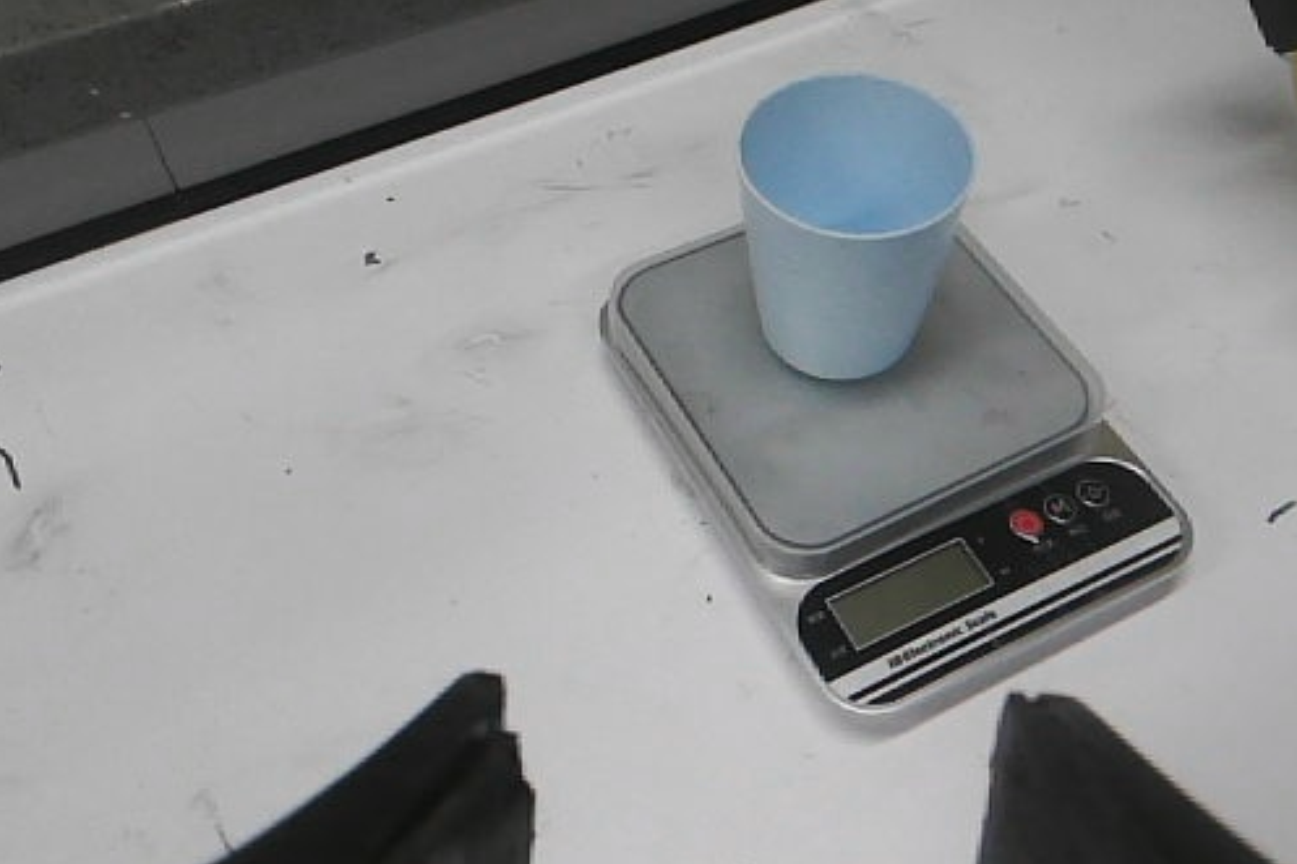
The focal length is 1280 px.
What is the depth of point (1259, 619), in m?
0.444
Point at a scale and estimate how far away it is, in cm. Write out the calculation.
Pixel: (943, 518)
Edge pixels: (724, 534), (1057, 332)
Apparent size = √((1057 - 724)² + (534 - 332)²) = 389 px
Real size ≈ 14.4 cm
Depth = focal length · real size / apparent size = 1280 · 14.4 / 389 = 47.4 cm
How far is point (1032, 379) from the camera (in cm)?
45.7
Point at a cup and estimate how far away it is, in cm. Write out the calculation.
Pixel: (857, 160)
Edge pixels: (855, 77), (855, 377)
Apparent size = 377 - 77 = 300 px
Real size ≈ 9.9 cm
Depth = focal length · real size / apparent size = 1280 · 9.9 / 300 = 42.2 cm
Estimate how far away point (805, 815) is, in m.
0.398
